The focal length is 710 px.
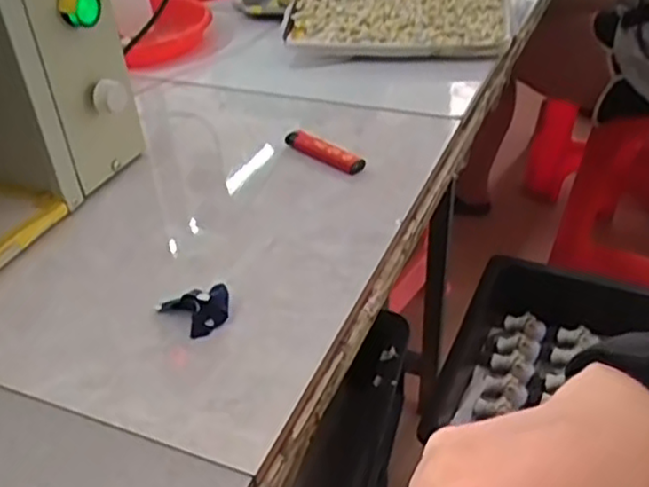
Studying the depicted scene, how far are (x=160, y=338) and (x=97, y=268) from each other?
9.9 cm

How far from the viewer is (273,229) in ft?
1.692

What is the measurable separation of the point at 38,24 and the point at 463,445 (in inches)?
16.23

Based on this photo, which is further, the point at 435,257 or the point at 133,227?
the point at 435,257

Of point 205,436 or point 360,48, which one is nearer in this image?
point 205,436

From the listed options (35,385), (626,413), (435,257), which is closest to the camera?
(626,413)

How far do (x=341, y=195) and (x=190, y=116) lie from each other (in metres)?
0.217

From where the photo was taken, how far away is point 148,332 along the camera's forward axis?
0.441m

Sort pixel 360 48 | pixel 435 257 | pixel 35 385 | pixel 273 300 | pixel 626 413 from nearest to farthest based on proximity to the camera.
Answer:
pixel 626 413 < pixel 35 385 < pixel 273 300 < pixel 360 48 < pixel 435 257

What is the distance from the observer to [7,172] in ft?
1.859

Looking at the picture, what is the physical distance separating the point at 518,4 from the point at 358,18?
7.72 inches

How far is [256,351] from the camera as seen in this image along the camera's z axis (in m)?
0.424

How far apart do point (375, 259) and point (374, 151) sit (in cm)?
15.4

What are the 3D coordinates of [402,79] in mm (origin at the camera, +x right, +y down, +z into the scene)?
(80, -168, 732)

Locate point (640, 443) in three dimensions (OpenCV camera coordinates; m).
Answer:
(0.109, 0.069, 0.245)

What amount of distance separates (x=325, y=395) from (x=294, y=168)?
23.3 centimetres

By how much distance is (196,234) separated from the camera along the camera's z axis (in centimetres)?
51.6

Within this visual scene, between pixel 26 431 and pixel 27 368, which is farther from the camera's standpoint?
pixel 27 368

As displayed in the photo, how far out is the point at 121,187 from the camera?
23.34 inches

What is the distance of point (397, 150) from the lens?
614mm

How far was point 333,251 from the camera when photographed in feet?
1.621

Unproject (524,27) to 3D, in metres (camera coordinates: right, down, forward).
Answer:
(0.228, -0.247, 0.819)

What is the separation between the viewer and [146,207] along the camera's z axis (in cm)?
56.5
